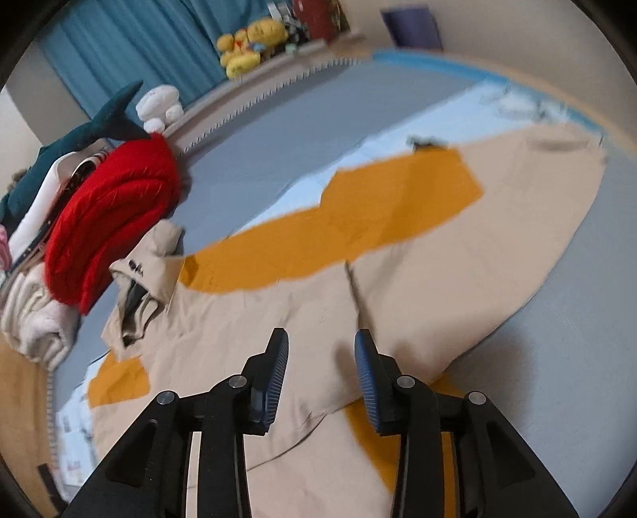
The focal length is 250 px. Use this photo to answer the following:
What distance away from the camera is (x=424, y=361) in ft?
0.54

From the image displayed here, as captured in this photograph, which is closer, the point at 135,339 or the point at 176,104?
the point at 135,339

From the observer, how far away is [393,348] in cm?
18.1

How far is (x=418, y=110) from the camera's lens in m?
0.37

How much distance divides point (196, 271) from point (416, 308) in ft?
0.98

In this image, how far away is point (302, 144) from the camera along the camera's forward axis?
1.440 ft

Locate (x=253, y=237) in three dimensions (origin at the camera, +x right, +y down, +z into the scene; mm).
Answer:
(-89, -45, 324)

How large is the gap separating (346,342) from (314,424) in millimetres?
77

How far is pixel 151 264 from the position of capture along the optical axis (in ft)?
0.97

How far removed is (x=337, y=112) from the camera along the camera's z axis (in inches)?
18.59

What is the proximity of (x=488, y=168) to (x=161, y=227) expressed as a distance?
0.57 meters

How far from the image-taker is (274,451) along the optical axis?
17.4cm

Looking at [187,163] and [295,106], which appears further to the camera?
[187,163]

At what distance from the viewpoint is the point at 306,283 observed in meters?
0.25

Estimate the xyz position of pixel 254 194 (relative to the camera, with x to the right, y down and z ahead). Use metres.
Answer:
(-0.113, -0.133, 0.405)

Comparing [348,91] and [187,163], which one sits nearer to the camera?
[348,91]

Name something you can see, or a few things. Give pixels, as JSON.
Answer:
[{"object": "bed", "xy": [557, 339]}]

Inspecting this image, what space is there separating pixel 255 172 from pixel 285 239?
9.17 inches
